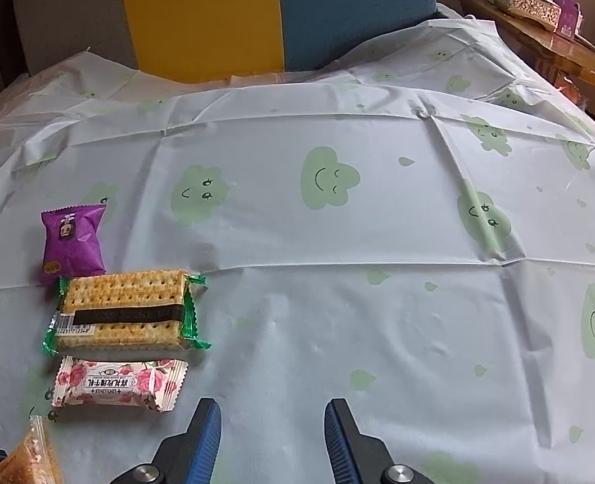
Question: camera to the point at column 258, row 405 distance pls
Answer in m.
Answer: Close to 0.159 m.

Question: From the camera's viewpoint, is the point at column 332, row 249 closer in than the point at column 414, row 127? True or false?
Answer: True

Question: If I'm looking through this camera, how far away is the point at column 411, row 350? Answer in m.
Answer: Maybe 0.177 m.

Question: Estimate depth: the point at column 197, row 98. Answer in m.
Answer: About 0.345 m.

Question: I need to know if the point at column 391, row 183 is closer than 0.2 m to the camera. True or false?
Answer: False

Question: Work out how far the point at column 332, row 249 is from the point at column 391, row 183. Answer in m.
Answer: Around 0.079 m, point to point.

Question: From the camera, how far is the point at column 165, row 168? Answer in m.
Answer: Depth: 0.276 m.

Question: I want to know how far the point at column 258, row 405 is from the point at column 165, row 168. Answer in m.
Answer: Approximately 0.210 m.

